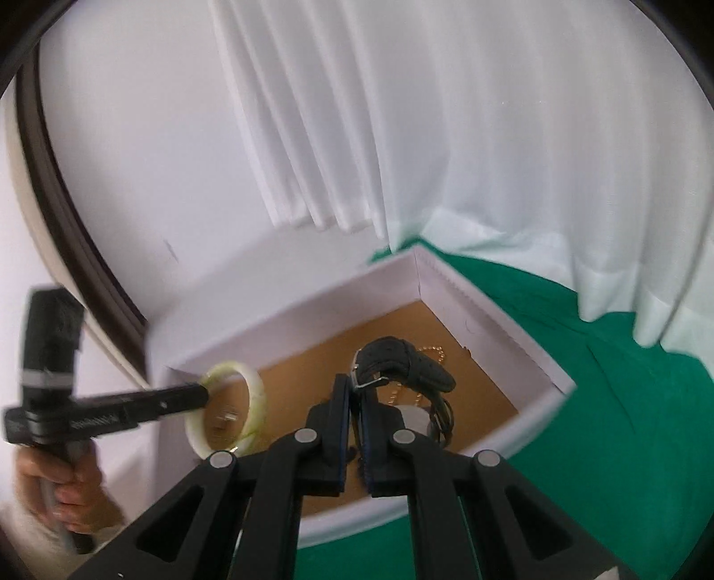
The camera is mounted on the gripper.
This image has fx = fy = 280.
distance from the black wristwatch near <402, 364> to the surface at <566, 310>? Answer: 16.1 inches
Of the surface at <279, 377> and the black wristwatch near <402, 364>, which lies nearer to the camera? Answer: the black wristwatch near <402, 364>
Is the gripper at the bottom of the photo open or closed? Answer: The gripper looks closed, with its fingertips together.
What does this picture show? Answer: It shows a white box holding a black-strapped watch, a pale bangle and a beaded chain, with black gripper fingers reaching over it.
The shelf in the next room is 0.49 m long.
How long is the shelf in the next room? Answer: 0.49 m
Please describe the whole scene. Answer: A white open box with a brown base sits on a green cloth, with a watch, a pale ring-shaped bangle and a beaded chain in or over it. Black gripper fingers reach in from the bottom, and a hand at the left holds a black tool close to the bangle. White curtain-like fabric hangs behind the box.
